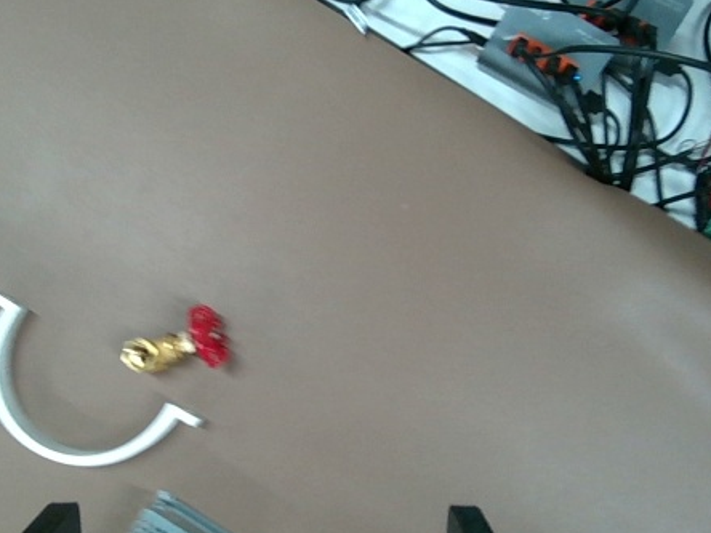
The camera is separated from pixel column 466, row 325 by 0.526 m.
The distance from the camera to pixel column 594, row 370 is 0.530 m.
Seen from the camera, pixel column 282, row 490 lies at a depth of 0.495 m.
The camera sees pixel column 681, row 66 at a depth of 0.560 m.
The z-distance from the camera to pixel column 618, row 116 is 0.545 m.
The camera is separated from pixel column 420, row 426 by 0.512 m.
